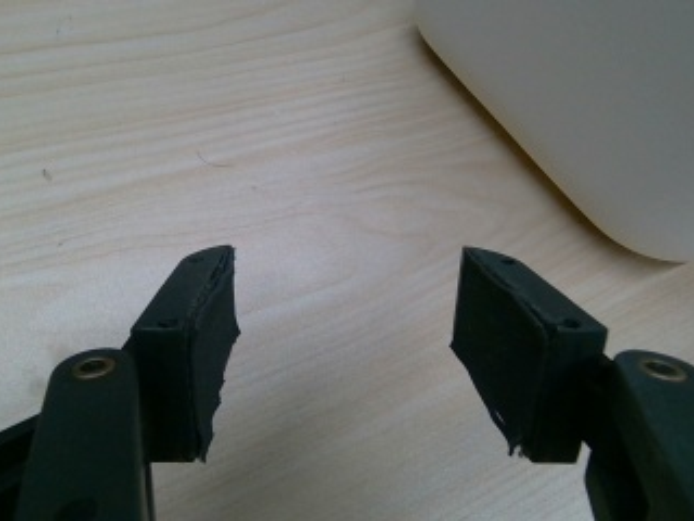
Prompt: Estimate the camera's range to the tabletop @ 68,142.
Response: 15.9 cm.

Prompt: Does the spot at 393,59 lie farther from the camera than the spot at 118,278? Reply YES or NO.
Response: YES.

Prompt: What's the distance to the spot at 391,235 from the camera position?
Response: 16.5 cm.

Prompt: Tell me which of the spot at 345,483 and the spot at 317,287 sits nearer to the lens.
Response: The spot at 345,483.

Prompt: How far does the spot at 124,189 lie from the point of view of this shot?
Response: 15.4 cm.

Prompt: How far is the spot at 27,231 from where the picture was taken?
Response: 13.9 cm.

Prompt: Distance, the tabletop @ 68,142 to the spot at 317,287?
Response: 10.4 cm.

